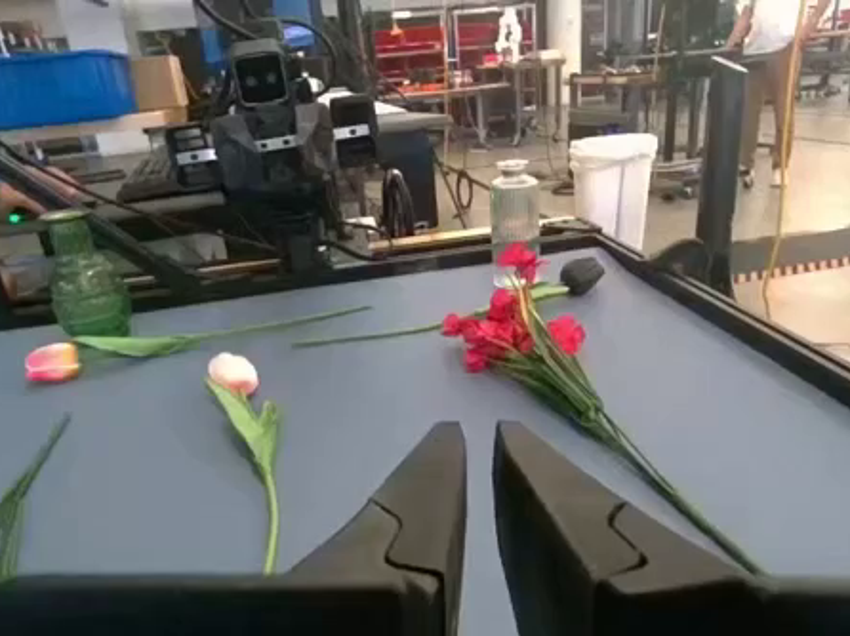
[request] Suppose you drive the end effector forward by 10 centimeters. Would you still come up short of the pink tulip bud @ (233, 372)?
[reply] yes
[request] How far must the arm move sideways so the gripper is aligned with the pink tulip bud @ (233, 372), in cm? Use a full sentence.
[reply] The off-center distance of the pink tulip bud @ (233, 372) from the gripper centerline is 14.9 centimeters left.
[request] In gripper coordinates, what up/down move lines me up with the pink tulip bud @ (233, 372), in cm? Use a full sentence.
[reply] For the arm to point straight at the pink tulip bud @ (233, 372), its up/down shift in the gripper frame is 12.1 centimeters down.
